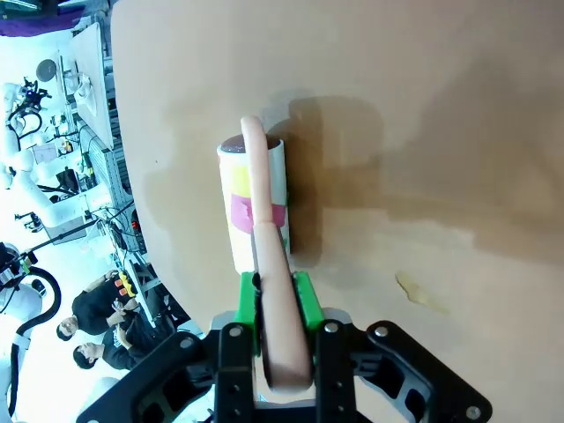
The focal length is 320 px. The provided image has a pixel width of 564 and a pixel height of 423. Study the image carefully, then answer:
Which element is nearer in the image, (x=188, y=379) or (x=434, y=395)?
(x=434, y=395)

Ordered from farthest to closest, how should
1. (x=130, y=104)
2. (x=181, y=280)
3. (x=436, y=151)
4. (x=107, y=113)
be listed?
1. (x=107, y=113)
2. (x=181, y=280)
3. (x=130, y=104)
4. (x=436, y=151)

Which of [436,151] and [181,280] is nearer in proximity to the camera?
[436,151]

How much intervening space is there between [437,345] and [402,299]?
0.123ft

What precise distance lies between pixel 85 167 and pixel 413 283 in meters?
2.221

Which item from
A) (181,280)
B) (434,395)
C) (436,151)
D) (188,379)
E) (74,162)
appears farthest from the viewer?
(74,162)

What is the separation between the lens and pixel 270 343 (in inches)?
4.67

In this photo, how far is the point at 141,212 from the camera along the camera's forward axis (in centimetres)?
59.6

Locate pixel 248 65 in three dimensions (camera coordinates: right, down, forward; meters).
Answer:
(-0.025, -0.111, 0.213)

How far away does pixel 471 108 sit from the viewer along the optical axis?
11.4cm

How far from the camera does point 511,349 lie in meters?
0.129

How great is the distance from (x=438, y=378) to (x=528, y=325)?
7.8 centimetres

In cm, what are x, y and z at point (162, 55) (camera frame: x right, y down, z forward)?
(-13.6, -18.3, 31.2)

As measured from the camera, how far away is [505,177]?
0.113 meters

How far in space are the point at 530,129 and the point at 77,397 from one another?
343.0 cm

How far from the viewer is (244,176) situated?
180mm

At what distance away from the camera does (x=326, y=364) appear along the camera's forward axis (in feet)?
0.324

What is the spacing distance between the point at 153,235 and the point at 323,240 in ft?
1.499

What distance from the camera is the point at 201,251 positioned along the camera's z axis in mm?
408

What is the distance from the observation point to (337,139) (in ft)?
0.588

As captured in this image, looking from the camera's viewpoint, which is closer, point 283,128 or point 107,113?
point 283,128

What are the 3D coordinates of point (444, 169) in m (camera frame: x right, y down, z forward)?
(0.075, -0.023, 0.135)

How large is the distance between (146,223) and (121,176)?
0.996m
